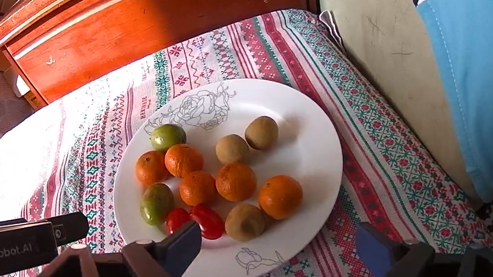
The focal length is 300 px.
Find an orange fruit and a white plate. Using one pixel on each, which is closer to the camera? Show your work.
Orange fruit: at (281, 193), depth ≈ 20.6 cm
White plate: at (307, 152), depth ≈ 25.0 cm
Compare the depths: 20.6 < 25.0
Answer: orange fruit
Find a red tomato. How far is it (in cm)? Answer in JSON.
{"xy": [211, 223], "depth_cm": 21.3}
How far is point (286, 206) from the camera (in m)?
0.20
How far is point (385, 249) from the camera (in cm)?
9.4
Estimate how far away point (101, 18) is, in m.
0.31
